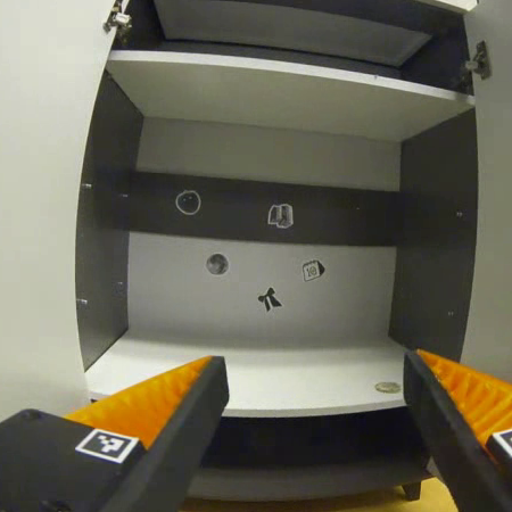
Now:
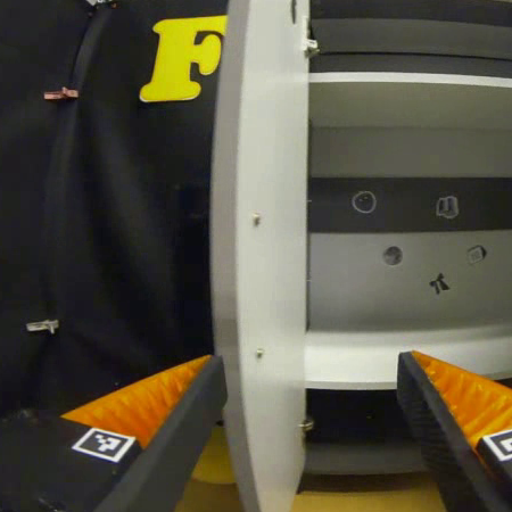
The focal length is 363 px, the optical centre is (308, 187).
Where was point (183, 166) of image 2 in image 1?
hidden
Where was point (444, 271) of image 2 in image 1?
[275, 286]
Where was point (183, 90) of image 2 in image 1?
hidden
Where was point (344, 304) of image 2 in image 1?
[160, 313]
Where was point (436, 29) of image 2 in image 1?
[289, 18]
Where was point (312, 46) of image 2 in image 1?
[121, 20]
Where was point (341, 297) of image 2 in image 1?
[158, 305]
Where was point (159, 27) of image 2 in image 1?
hidden
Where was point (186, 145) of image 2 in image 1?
hidden
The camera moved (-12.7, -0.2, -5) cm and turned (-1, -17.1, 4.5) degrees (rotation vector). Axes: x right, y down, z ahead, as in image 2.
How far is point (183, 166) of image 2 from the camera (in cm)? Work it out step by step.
In image 1: hidden, so can't triangulate
Depth by eye ≈ 92.2 cm
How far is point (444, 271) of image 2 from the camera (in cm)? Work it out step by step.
In image 1: (275, 286)
Lens distortion: too large to triangulate
Depth by eye ≈ 65.9 cm
